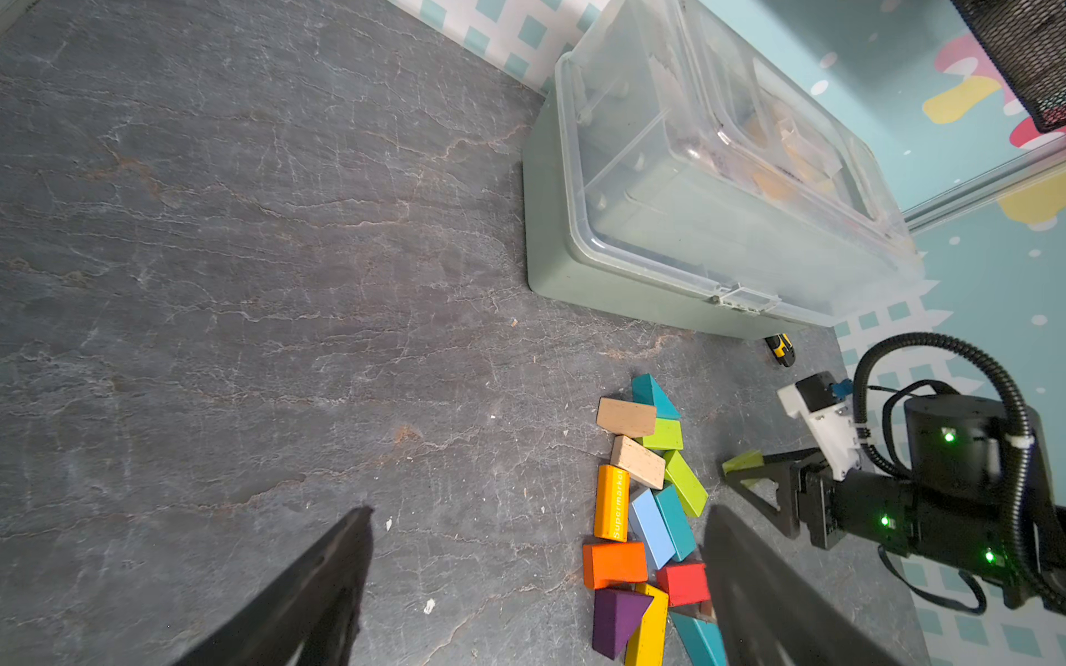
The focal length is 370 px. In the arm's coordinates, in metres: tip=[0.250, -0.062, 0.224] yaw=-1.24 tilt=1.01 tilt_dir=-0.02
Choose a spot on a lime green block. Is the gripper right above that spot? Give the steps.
Lime green block: pixel (679, 473)
Spot straight below the gripper: (392, 522)
Gap right in the picture ≈ 0.284 m
Gap up in the picture ≈ 0.042 m
Picture right, in the arm's axes = (cos(yaw), sin(yaw)) = (cos(-1.24), sin(-1.24)) = (0.325, -0.946)
Picture up, in the arm's axes = (-sin(yaw), cos(yaw)) = (0.946, 0.325)
Move = gap right × picture right + gap up × picture up = 0.284 × (0.325, -0.946) + 0.042 × (0.946, 0.325) = (0.132, -0.255) m
Goal = tip + move = (0.250, -0.062) + (0.132, -0.255) = (0.382, -0.317) m
Distance to move = √(0.132² + (-0.255)²) = 0.287 m
Lined up (within 0.02 m)? 0.287 ≥ 0.02, so no
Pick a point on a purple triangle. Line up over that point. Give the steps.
Purple triangle: pixel (619, 606)
Spot straight below the gripper: (392, 522)
Gap right in the picture ≈ 0.180 m
Gap up in the picture ≈ -0.058 m
Picture right, in the arm's axes = (cos(yaw), sin(yaw)) = (cos(-1.24), sin(-1.24)) = (0.325, -0.946)
Picture up, in the arm's axes = (-sin(yaw), cos(yaw)) = (0.946, 0.325)
Move = gap right × picture right + gap up × picture up = 0.180 × (0.325, -0.946) + (-0.058) × (0.946, 0.325) = (0.004, -0.189) m
Goal = tip + move = (0.250, -0.062) + (0.004, -0.189) = (0.254, -0.251) m
Distance to move = √(0.004² + (-0.189)²) = 0.189 m
Already lined up (within 0.02 m)? 0.189 ≥ 0.02, so no
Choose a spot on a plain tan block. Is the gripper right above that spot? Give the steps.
Plain tan block: pixel (623, 417)
Spot straight below the gripper: (392, 522)
Gap right in the picture ≈ 0.208 m
Gap up in the picture ≈ 0.089 m
Picture right, in the arm's axes = (cos(yaw), sin(yaw)) = (cos(-1.24), sin(-1.24)) = (0.325, -0.946)
Picture up, in the arm's axes = (-sin(yaw), cos(yaw)) = (0.946, 0.325)
Move = gap right × picture right + gap up × picture up = 0.208 × (0.325, -0.946) + 0.089 × (0.946, 0.325) = (0.152, -0.168) m
Goal = tip + move = (0.250, -0.062) + (0.152, -0.168) = (0.402, -0.230) m
Distance to move = √(0.152² + (-0.168)²) = 0.227 m
Lined up (within 0.02 m)? 0.227 ≥ 0.02, so no
